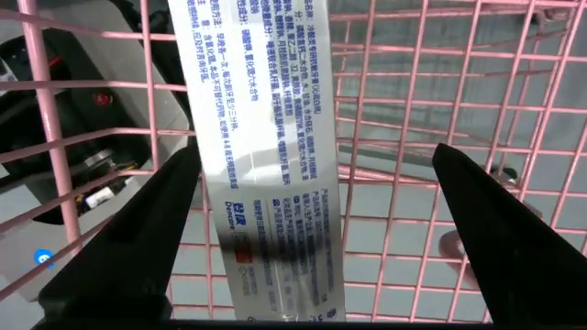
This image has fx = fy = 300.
(1) Estimate the camera's range to the point at (216, 162). Measure in meters. Roughly is fine. Format: JSON
Solution: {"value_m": 0.09}
(2) What's the depth to the white box @ (266, 137)? Measure in meters. Roughly is fine. Format: JSON
Solution: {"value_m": 0.09}
(3) How far away from the viewer does the point at (288, 95) sit? Measure in meters. Roughly is fine. Format: JSON
Solution: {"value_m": 0.08}
(4) Which of the point at (227, 74) and the point at (107, 73) is the camera farther from? Format: JSON
Solution: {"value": "point at (107, 73)"}
